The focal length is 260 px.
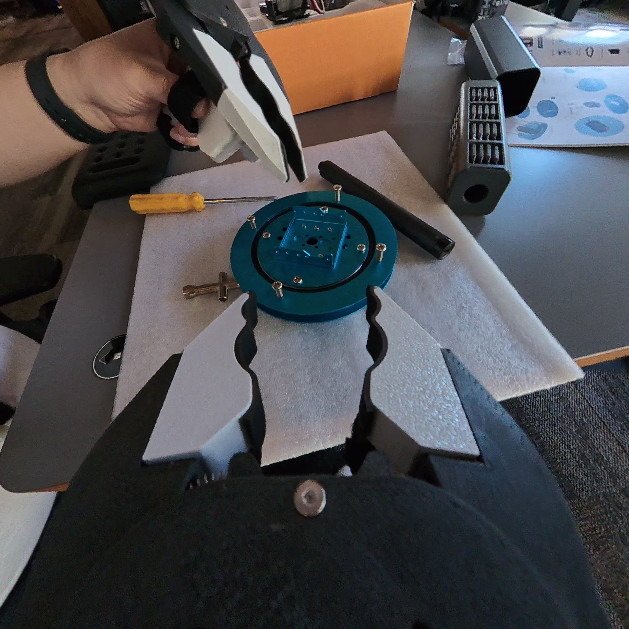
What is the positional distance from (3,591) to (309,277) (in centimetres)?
32.5

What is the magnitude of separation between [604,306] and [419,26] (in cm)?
65.1

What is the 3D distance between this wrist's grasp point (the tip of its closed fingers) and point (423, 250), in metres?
0.116

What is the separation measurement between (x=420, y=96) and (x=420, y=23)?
33.0 cm

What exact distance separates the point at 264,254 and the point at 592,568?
1009 mm

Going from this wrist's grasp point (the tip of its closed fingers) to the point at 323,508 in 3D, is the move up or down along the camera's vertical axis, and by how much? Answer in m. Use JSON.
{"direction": "down", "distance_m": 0.050}

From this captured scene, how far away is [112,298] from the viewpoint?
0.222 m

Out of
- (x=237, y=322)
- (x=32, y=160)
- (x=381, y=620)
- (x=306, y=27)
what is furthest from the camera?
(x=306, y=27)

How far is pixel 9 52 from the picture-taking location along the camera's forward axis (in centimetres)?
349.8

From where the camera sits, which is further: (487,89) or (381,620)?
(487,89)

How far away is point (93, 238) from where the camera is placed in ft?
0.873

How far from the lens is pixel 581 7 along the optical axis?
1423mm

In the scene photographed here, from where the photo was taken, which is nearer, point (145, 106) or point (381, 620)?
point (381, 620)

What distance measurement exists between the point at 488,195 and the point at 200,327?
0.253m

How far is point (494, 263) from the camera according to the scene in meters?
0.206

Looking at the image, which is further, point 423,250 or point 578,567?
point 423,250

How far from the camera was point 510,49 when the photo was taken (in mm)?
302

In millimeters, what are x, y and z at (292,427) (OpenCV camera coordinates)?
(-13, 65, 153)

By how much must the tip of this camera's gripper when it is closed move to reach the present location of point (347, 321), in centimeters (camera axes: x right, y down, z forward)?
(2.5, 1.8, 3.2)

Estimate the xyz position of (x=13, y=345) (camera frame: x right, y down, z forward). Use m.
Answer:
(-0.312, 0.032, 0.273)

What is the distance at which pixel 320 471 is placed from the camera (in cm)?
14.8

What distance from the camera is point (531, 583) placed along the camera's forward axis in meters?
0.040

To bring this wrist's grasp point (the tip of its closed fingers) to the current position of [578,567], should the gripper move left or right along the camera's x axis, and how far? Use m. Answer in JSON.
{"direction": "right", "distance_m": 0.046}

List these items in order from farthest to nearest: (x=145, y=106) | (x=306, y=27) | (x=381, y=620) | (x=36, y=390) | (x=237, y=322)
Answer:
(x=306, y=27) > (x=145, y=106) > (x=36, y=390) > (x=237, y=322) > (x=381, y=620)

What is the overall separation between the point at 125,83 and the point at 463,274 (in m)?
0.294

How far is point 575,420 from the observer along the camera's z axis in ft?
2.490

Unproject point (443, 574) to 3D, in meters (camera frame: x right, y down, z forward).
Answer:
(0.020, 0.041, 0.041)
